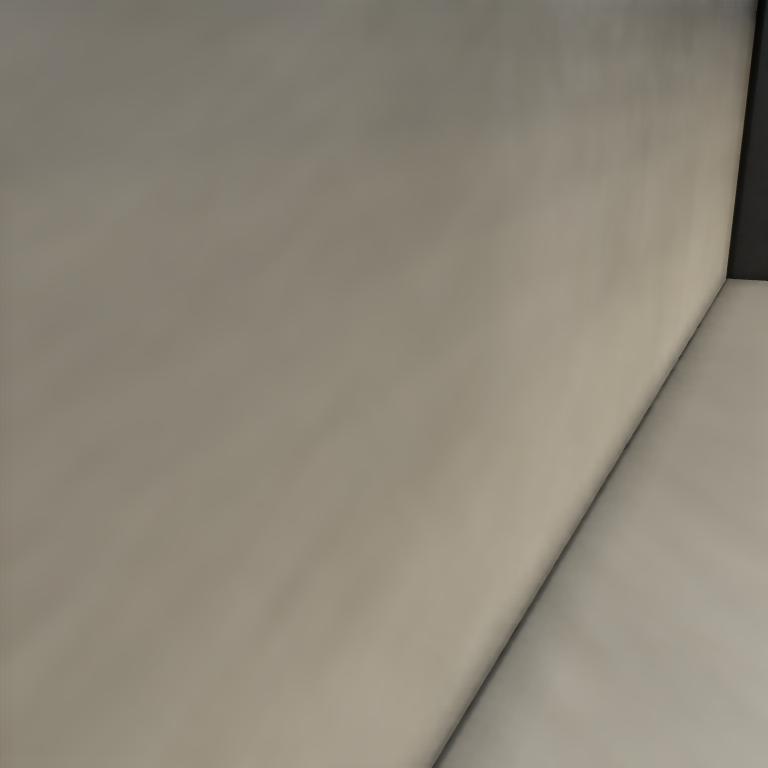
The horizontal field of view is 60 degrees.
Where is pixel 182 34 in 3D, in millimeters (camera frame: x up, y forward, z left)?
(92, 175, 53)

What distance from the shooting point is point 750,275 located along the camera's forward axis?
1183 millimetres

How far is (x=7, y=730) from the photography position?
0.532ft

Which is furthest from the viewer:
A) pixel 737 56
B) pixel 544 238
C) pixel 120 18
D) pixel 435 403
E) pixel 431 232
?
pixel 737 56

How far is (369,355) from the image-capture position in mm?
271

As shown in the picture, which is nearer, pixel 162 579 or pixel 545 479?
pixel 162 579

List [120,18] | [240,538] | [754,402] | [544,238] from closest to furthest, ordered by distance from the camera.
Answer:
[120,18], [240,538], [544,238], [754,402]

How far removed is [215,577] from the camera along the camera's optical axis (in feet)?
0.70

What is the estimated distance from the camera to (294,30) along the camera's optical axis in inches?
8.21

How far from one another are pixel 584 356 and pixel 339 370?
0.33m

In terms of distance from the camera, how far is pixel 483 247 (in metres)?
0.35

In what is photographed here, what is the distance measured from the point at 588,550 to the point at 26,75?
51.5 centimetres

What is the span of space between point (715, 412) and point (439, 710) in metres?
0.52

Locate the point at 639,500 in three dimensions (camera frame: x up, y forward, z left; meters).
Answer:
(-0.106, 0.604, -0.233)

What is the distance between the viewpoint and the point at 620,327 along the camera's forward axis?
0.61m

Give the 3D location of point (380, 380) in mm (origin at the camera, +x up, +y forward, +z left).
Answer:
(1, 281, 1)

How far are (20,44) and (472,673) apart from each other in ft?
1.33

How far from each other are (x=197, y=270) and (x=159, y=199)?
0.074 ft

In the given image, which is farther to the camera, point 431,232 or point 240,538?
point 431,232

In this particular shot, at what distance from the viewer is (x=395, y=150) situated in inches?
10.44

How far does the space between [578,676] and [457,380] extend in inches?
9.07

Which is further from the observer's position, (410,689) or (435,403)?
(410,689)

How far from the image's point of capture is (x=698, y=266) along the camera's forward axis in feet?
3.08
